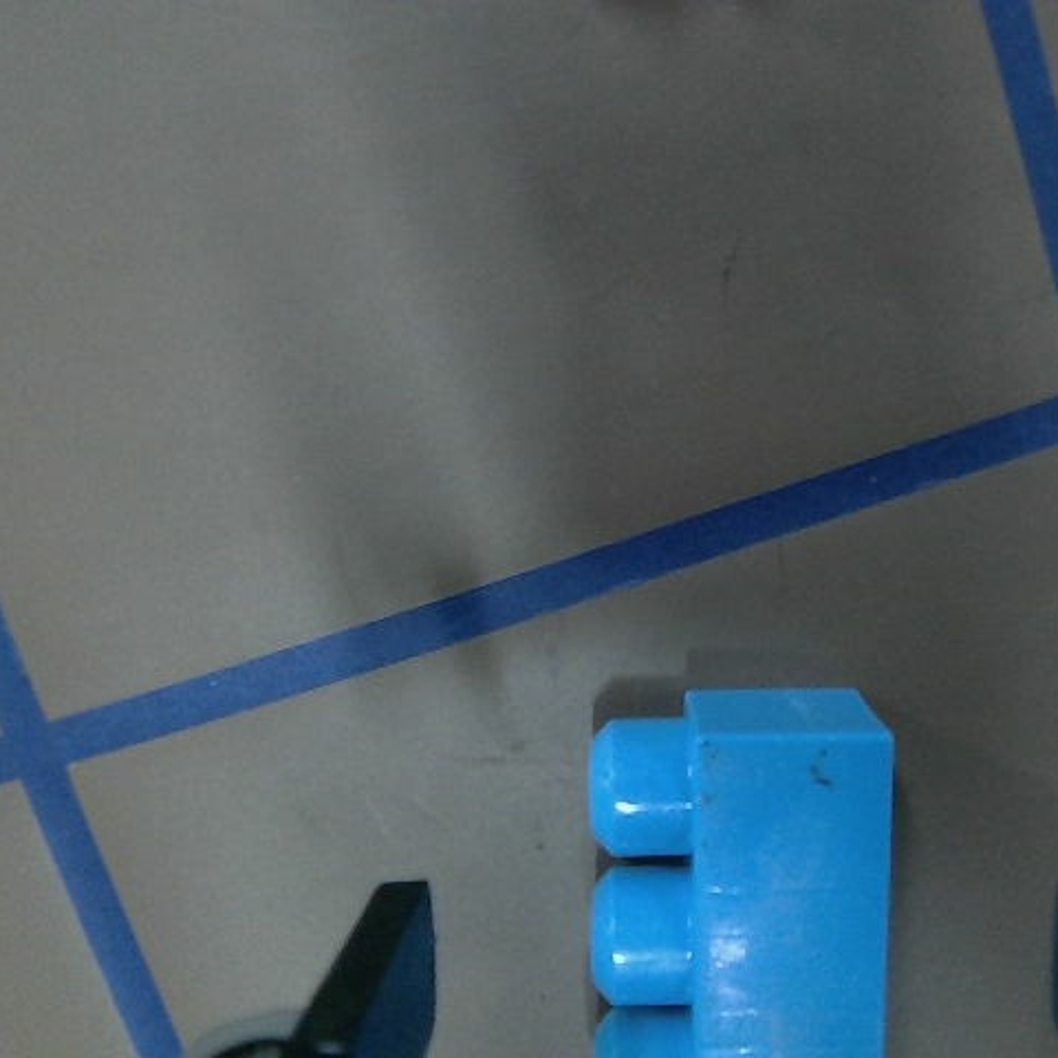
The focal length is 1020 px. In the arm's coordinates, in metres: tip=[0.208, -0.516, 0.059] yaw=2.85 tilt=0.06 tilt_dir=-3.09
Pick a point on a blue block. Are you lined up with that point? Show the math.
Blue block: pixel (746, 946)
Going straight down, the gripper lands at: (730, 824)
Gap right in the image: about 0.003 m
Gap up in the image: about -0.024 m
Image right, in the arm's axes = (cos(yaw), sin(yaw)) = (cos(2.85), sin(2.85)) = (-0.958, 0.287)
Image up, in the arm's axes = (-sin(yaw), cos(yaw)) = (-0.287, -0.958)
Move = gap right * image right + gap up * image up = 0.003 * (-0.958, 0.287) + (-0.024) * (-0.287, -0.958) = (0.004, 0.024) m
New position = tip + move = (0.208, -0.516) + (0.004, 0.024) = (0.212, -0.492) m
Length of the move = sqrt(0.004^2 + 0.024^2) = 0.024 m
Lined up (within 0.02 m)? 0.024 >= 0.02, so no
